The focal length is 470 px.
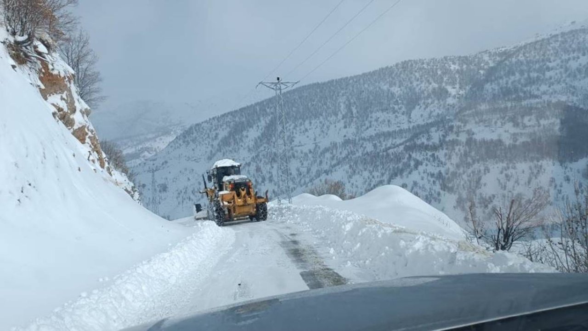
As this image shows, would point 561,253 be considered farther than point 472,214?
No

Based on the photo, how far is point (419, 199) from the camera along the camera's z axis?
1362 inches

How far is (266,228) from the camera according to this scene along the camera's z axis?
2170 centimetres

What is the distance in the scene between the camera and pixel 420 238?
9805 millimetres

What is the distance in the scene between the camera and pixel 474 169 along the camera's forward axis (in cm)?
4178

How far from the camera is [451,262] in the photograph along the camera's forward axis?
7.60 m

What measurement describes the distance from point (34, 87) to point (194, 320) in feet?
60.7

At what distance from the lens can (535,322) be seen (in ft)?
7.84

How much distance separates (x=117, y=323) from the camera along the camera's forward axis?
634 centimetres

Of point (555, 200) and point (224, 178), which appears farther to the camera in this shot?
point (224, 178)

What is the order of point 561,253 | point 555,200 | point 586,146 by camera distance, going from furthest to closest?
point 586,146 → point 555,200 → point 561,253

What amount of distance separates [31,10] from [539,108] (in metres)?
52.1

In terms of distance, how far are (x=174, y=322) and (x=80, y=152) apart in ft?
57.0

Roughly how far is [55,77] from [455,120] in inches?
2511

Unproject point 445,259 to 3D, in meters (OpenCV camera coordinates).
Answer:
(2.49, 1.54, 7.82)

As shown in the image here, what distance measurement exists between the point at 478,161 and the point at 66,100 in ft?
117

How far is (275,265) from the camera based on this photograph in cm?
1044

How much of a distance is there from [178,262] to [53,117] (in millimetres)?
9779

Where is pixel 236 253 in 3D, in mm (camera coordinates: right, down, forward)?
(-1592, 2442, 13102)

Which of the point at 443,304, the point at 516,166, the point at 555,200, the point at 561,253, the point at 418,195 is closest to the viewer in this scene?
the point at 443,304

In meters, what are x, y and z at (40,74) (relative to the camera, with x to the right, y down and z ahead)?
(-11.43, -4.09, 21.41)

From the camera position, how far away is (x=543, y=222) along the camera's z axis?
12.9 m

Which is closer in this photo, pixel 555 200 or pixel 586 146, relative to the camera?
pixel 555 200
